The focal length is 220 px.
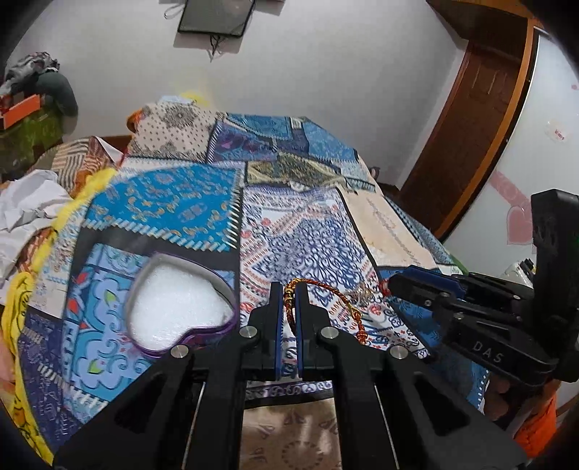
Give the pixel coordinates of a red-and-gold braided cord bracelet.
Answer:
[327,300]

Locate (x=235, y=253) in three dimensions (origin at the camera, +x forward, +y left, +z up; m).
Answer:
(0.260, 0.065, -0.025)

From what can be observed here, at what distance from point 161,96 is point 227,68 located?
0.449m

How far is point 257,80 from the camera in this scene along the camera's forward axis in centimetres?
117.1

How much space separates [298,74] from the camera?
3.942 ft

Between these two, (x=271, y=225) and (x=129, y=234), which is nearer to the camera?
(x=129, y=234)

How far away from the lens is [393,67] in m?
1.251

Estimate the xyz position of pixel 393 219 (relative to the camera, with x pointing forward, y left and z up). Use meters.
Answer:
(0.420, -0.210, 0.028)

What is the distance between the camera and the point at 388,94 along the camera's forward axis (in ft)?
4.698

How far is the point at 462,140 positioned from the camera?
1.336 meters

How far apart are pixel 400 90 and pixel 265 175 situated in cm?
175.3

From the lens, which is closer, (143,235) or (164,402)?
(164,402)

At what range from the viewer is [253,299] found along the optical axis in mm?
217

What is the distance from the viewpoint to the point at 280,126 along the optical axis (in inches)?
30.91

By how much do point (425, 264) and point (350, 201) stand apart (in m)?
0.165

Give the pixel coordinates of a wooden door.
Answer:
[470, 119]

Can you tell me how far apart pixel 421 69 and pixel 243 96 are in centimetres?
154.0

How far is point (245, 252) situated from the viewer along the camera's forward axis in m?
0.265

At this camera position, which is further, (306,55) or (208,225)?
(306,55)

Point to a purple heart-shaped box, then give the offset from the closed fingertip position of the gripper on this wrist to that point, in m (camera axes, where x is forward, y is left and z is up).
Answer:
[180,303], offset (0.036, 0.093, -0.025)
